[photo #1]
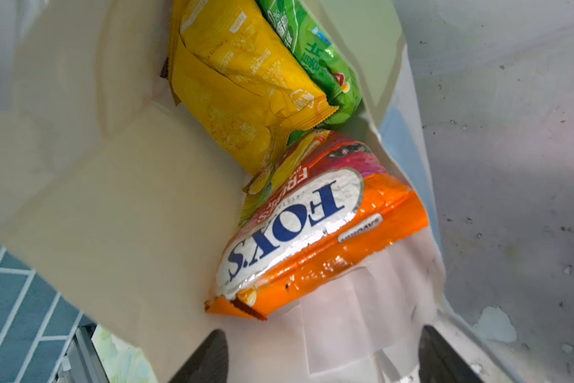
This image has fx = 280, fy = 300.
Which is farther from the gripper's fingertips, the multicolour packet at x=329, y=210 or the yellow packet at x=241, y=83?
The yellow packet.
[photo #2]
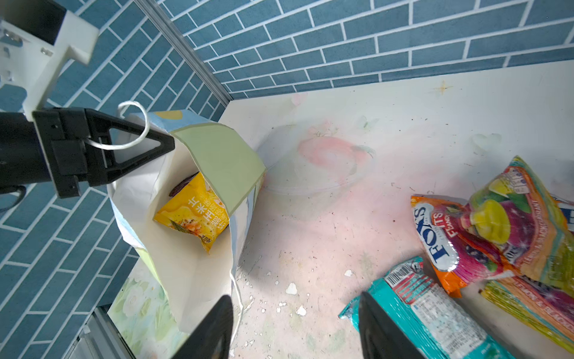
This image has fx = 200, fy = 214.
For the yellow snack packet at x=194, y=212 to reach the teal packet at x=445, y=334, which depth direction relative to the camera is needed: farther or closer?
Closer.
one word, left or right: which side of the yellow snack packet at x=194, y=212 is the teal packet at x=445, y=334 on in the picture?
Right.
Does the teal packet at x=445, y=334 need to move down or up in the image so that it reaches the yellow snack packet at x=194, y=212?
Up.
